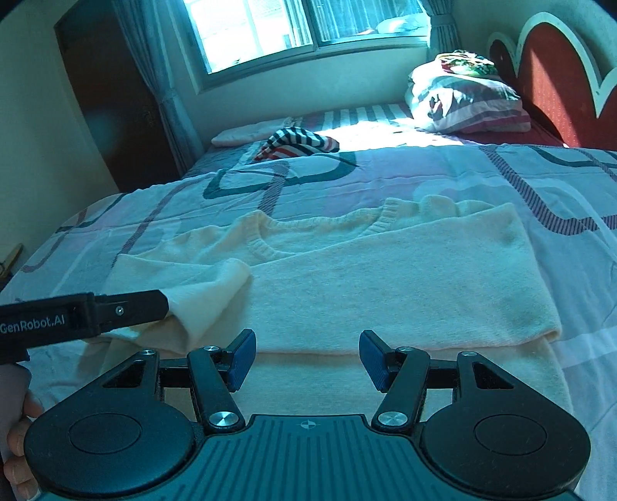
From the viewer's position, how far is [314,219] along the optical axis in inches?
12.23

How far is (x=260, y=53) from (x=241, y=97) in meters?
0.39

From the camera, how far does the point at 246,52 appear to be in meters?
1.64

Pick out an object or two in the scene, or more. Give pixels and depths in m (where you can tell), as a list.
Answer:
- pillow (467,100): 0.944 m
- window (301,27)
- striped garment (297,142): 0.870 m
- cream knit sweater (385,269): 0.230 m
- folded pink cloth (246,133): 1.594 m

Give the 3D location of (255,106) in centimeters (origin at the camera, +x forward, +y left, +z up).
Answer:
(174.8, 36.6, 110.5)

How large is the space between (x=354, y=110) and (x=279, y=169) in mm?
1453

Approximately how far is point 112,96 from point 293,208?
243.0 cm

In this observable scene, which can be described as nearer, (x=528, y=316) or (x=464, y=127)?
(x=528, y=316)

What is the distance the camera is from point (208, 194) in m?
0.44

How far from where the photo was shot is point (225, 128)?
1.86 metres

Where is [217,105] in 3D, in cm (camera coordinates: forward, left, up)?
(175.5, 64.8, 114.8)

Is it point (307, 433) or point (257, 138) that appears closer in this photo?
point (307, 433)

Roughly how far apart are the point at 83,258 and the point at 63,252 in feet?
0.44

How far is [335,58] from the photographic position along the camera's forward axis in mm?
1481

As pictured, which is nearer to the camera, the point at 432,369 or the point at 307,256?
the point at 432,369

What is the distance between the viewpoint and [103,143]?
1975 mm

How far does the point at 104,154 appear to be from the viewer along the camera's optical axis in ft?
6.76

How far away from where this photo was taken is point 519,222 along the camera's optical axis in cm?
22.0
